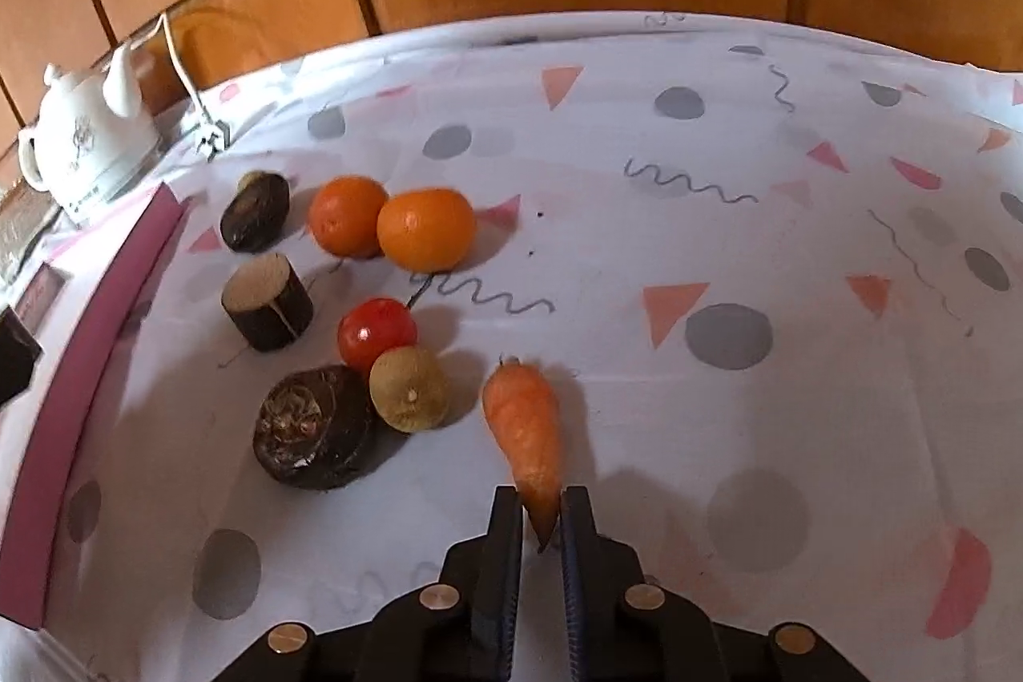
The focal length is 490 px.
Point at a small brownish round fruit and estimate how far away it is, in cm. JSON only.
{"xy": [408, 389], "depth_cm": 14.4}
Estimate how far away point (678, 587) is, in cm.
11.8
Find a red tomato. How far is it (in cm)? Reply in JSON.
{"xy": [376, 332], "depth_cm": 15.7}
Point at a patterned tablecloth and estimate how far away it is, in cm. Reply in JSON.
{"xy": [791, 210], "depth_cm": 20.2}
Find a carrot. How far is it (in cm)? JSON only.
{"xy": [525, 426], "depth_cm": 13.6}
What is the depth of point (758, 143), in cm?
23.3
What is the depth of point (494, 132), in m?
0.27
